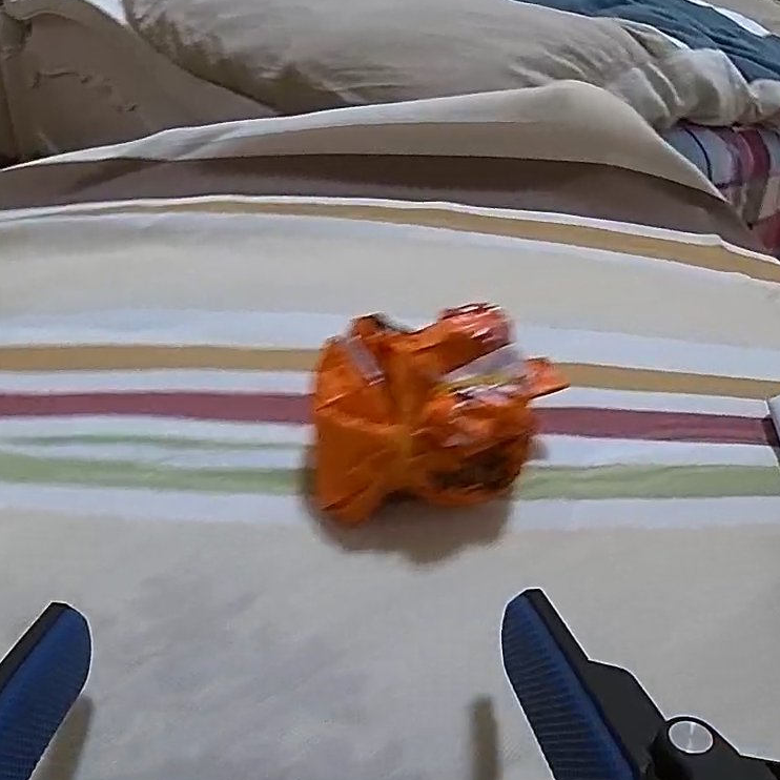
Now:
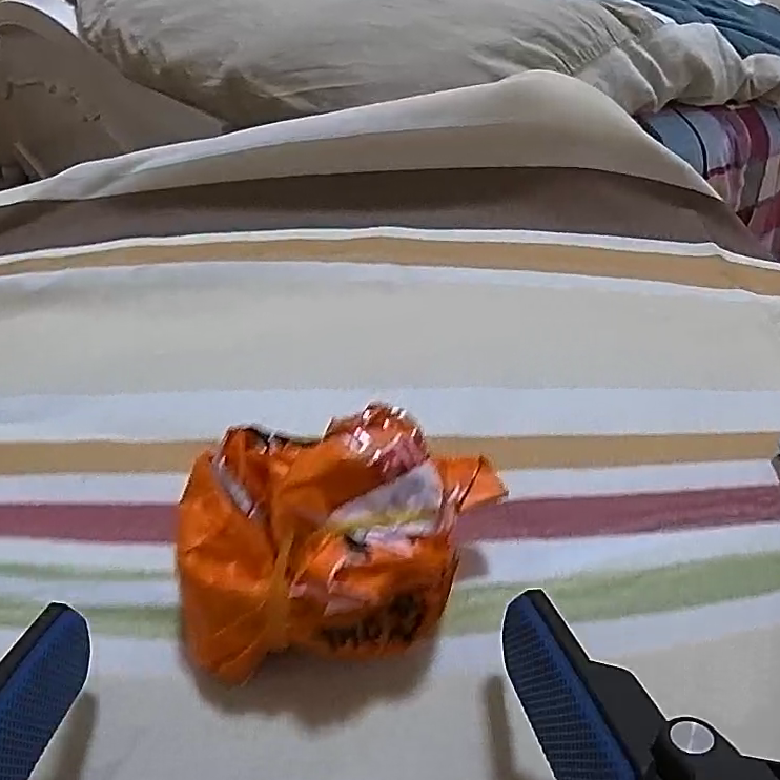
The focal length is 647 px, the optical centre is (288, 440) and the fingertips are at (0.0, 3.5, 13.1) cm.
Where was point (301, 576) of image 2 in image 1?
[423, 420]
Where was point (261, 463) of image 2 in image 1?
[382, 343]
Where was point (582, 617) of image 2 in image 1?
[622, 496]
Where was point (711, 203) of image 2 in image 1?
[717, 204]
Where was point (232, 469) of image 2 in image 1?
[359, 347]
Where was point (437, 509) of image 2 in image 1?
[524, 377]
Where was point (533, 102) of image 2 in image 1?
[566, 106]
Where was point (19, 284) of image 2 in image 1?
[122, 223]
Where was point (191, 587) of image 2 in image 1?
[329, 432]
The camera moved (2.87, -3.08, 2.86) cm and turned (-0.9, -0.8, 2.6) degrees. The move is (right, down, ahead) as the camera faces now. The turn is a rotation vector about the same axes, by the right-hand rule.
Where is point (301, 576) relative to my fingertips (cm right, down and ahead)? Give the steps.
Same point in image 1: (423, 420)
Lens distortion: small
Without the rotation = (423, 420) rotated by (0.9, 0.8, -2.6) degrees = (431, 403)
Shift in y = 403 - 576 = -173 px
Pixels from centre = 403 - 440 = -37 px
Depth = (focal length * move down - pixels from centre * move ahead) / shift = (647 * (-3.08) - (-37) * 2.86) / (-173) = (-1992.76 - (-105.82)) / (-173) = -1886.94 / (-173) = 10.9 cm
Right of the camera = (x - centre x) * depth / focal length = (301 - 288) * 10.9 / 647 = 0.2 cm
Down from the camera = (y - centre y) * depth / focal length = (576 - 440) * 10.9 / 647 = 2.3 cm
Offset = (right, down, depth) - fingertips = (0.2, 2.3, 10.9) - (0.0, 3.5, 13.1) = (0.2, -1.2, -2.2) cm
Would closing now pinch that exact spot? maybe
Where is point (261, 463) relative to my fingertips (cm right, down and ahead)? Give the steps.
Same point in image 1: (382, 343)
Lens distortion: small
Without the rotation = (382, 343) rotated by (0.9, 0.8, -2.6) degrees = (387, 328)
Shift in y = 328 - 463 = -135 px
Pixels from centre = 328 - 440 = -112 px
Depth = (focal length * move down - pixels from centre * move ahead) / shift = (647 * (-3.08) - (-112) * 2.86) / (-135) = (-1992.76 - (-320.32)) / (-135) = -1672.44 / (-135) = 12.4 cm
Right of the camera = (x - centre x) * depth / focal length = (261 - 288) * 12.4 / 647 = -0.5 cm
Down from the camera = (y - centre y) * depth / focal length = (463 - 440) * 12.4 / 647 = 0.4 cm
Offset = (right, down, depth) - fingertips = (-0.5, 0.4, 12.4) - (0.0, 3.5, 13.1) = (-0.5, -3.1, -0.7) cm
Would closing now pinch that exact spot? no
